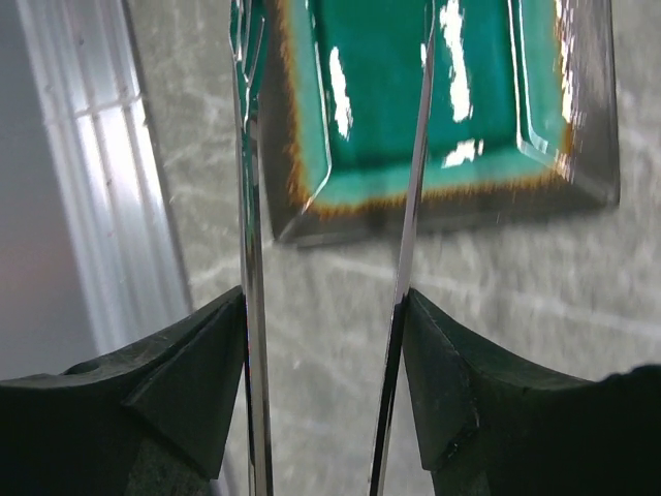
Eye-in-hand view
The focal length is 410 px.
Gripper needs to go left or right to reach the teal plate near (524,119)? Easy: right.
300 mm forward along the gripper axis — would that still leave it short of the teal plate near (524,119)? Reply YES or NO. NO
